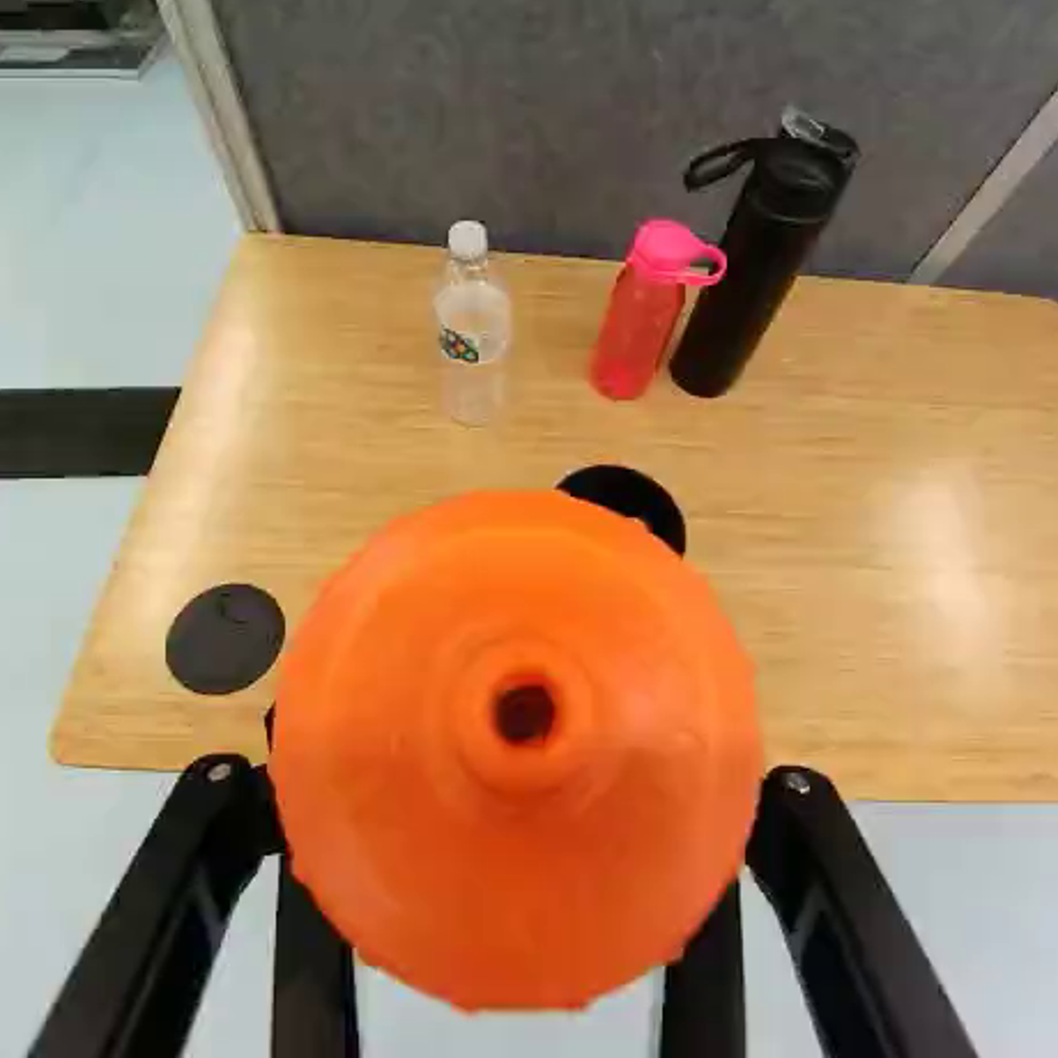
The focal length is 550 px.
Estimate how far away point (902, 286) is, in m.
0.708
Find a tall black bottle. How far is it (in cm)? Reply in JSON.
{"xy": [757, 267], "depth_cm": 46.1}
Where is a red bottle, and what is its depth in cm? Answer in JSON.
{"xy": [640, 325], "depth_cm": 50.8}
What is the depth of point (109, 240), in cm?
171.2
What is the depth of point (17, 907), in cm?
95.5
